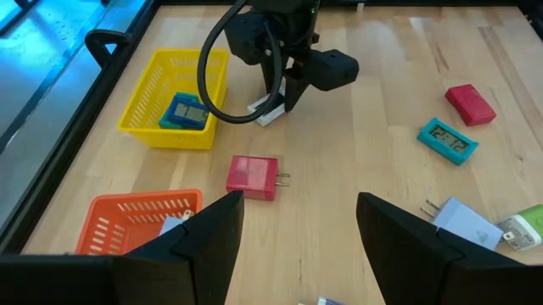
I'd like to know the vertical offset, gripper frame, from my fingers' line to the orange bin at (x=127, y=222).
Options: up 4.7 inches | down 4.7 inches
Answer: down 4.7 inches
What's the along-axis gap between the gripper tips and the orange bin at (x=127, y=222)?
Options: 9.8 inches | 6.4 inches
Answer: 6.4 inches
How much lateral travel brings the tool tip in line with the orange bin at (x=127, y=222)?
Options: left 6.9 inches | right 6.9 inches
Answer: left 6.9 inches
